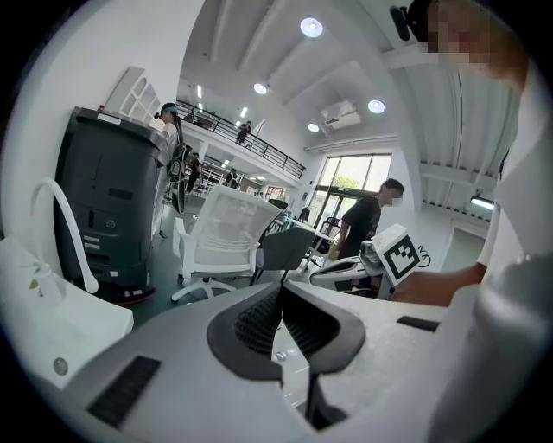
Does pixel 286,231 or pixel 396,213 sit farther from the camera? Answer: pixel 396,213
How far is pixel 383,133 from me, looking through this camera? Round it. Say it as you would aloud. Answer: ten feet
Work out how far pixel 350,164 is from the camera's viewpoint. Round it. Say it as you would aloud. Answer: sixteen feet
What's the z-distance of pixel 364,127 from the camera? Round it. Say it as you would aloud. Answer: twelve feet
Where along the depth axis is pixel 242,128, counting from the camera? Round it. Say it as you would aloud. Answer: fifteen feet
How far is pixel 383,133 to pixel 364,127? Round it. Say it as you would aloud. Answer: three feet
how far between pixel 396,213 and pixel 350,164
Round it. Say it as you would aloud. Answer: nine feet
